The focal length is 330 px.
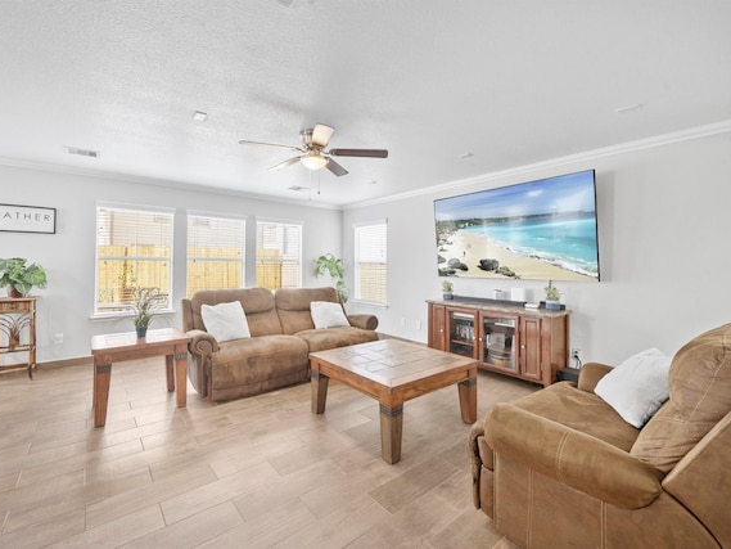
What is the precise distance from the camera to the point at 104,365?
8.54ft

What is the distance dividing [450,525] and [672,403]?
45.1 inches

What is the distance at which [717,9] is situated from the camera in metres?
1.68

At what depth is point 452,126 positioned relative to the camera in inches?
118

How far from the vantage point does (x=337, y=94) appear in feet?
7.81

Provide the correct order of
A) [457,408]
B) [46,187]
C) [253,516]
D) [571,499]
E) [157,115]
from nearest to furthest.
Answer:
[571,499], [253,516], [157,115], [457,408], [46,187]

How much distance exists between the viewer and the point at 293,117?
273 centimetres

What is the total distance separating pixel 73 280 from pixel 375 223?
182 inches

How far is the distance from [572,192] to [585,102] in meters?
1.30

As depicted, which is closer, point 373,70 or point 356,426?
point 373,70

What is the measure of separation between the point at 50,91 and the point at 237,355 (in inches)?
98.5

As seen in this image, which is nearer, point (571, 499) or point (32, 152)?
point (571, 499)

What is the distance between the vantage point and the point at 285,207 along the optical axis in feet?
20.0

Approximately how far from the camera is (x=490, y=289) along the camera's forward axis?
4617mm

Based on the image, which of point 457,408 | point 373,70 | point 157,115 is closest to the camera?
point 373,70

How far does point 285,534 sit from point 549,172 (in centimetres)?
429

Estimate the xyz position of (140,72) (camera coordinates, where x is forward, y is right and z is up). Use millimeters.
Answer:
(2062, -1448, 1294)

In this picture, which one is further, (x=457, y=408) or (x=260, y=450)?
(x=457, y=408)

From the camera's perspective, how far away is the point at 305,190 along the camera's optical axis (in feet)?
17.9

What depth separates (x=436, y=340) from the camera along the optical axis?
4641mm

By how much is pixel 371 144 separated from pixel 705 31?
2299mm

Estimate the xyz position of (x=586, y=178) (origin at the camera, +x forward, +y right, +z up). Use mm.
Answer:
(3556, 2280, 1000)

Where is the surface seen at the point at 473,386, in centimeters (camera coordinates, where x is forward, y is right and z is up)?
(282, 89, -94)
